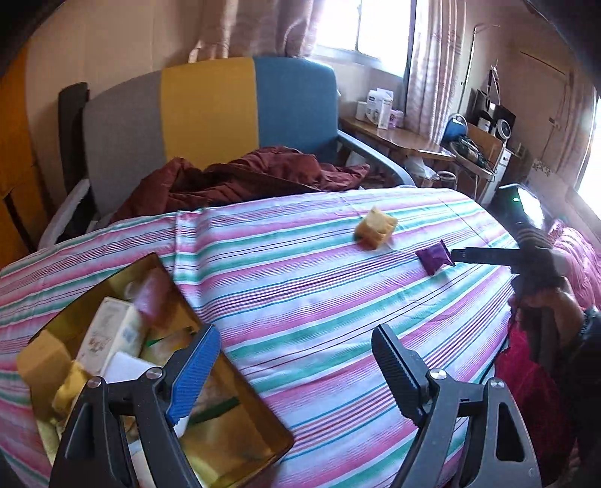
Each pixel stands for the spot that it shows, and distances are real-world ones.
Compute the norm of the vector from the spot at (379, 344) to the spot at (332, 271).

Approx. 23.7 cm.

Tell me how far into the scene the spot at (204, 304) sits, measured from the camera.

Approx. 28.4 cm.

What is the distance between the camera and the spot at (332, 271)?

Approx. 33.6 cm.

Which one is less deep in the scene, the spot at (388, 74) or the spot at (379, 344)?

The spot at (379, 344).

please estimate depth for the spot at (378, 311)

Approx. 29.2 cm.

